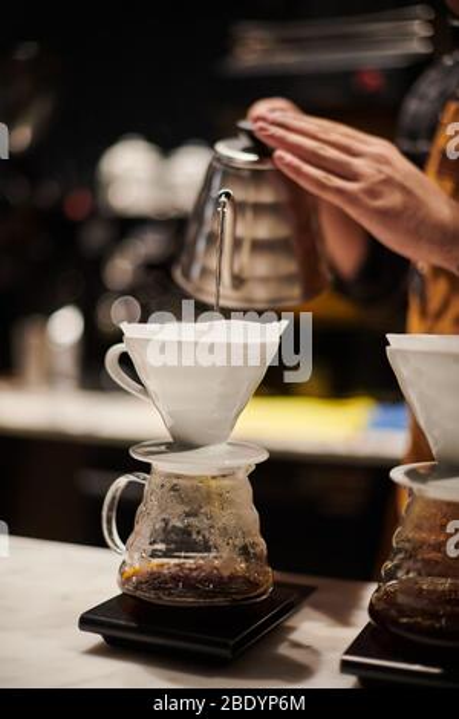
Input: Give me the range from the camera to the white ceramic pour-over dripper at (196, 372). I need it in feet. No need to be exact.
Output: 4 feet.
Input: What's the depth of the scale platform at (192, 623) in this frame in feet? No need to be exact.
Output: 4 feet.
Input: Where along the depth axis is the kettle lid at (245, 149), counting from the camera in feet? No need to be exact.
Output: 5 feet.
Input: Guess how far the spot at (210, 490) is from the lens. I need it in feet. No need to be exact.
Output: 4 feet.
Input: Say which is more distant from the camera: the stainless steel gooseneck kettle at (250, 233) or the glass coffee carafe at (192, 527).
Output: The stainless steel gooseneck kettle.
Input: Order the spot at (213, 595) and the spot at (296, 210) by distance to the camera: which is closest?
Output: The spot at (213, 595).
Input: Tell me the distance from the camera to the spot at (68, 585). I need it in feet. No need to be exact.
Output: 5 feet.
